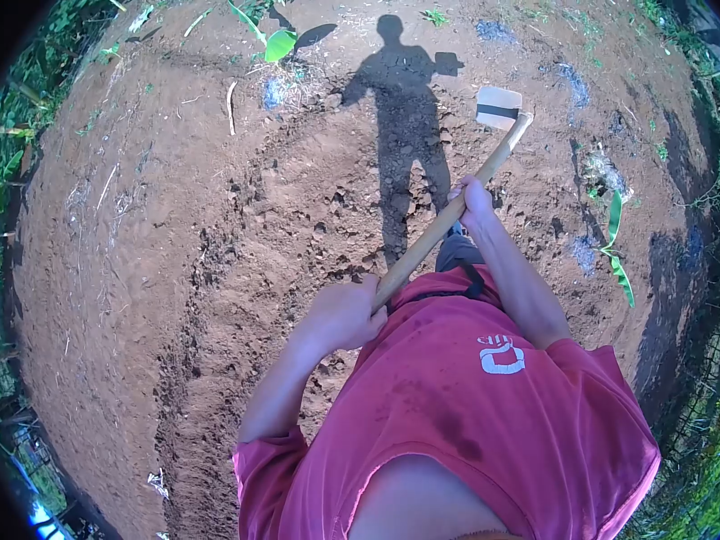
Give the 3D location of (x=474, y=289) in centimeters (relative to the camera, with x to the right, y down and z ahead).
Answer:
(20.5, 3.5, 46.9)

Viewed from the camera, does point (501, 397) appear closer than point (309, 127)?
Yes

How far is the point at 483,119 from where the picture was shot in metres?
0.834

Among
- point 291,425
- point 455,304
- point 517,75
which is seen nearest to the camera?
point 291,425

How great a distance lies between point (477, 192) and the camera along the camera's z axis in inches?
18.47

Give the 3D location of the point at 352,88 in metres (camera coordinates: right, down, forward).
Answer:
(-0.056, -0.980, 1.265)

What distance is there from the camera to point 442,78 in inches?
52.98

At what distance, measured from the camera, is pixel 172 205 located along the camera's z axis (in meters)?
1.382

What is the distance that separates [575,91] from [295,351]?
210.6cm

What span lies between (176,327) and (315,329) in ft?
5.706

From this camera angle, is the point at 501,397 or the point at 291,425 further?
the point at 291,425

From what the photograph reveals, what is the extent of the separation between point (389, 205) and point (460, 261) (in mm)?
793

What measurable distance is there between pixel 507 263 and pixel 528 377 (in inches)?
10.28

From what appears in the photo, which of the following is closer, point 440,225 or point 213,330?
point 440,225

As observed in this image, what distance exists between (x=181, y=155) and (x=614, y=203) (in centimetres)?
250.0

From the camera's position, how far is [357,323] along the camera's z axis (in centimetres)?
34.4

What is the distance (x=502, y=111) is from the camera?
2.503 ft

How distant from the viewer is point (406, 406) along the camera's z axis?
21.3cm

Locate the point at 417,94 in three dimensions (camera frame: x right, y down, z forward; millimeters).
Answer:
(318, -1033, 1359)

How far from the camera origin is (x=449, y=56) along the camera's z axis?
126.8 cm

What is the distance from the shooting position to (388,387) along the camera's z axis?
0.825 feet

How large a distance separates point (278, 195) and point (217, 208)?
1.595ft

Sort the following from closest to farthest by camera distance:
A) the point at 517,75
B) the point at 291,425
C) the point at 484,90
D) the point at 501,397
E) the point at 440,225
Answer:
the point at 501,397 < the point at 291,425 < the point at 440,225 < the point at 484,90 < the point at 517,75
